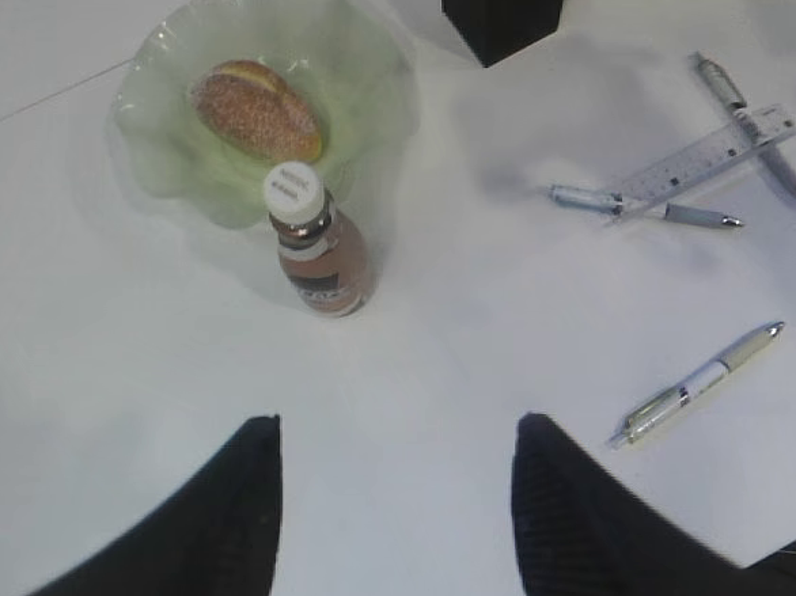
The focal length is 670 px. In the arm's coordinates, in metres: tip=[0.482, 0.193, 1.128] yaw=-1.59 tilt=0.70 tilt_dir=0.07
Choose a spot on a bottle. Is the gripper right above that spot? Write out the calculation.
Bottle: pixel (323, 254)
Spot straight below the gripper: (428, 505)
Offset right in the picture ≈ -0.059 m
Offset up in the picture ≈ 0.140 m
Picture right, in the arm's axes = (cos(yaw), sin(yaw)) = (cos(-1.59), sin(-1.59)) = (-0.019, -1.000)
Picture up, in the arm's axes = (-sin(yaw), cos(yaw)) = (1.000, -0.019)
Move = offset right * picture right + offset up * picture up = -0.059 * (-0.019, -1.000) + 0.140 * (1.000, -0.019) = (0.141, 0.056) m
Goal = tip + move = (0.482, 0.193) + (0.141, 0.056) = (0.623, 0.249) m
Distance to move = sqrt(0.141^2 + 0.056^2) = 0.152 m
Lined up (within 0.02 m)? 0.152 >= 0.02, so no
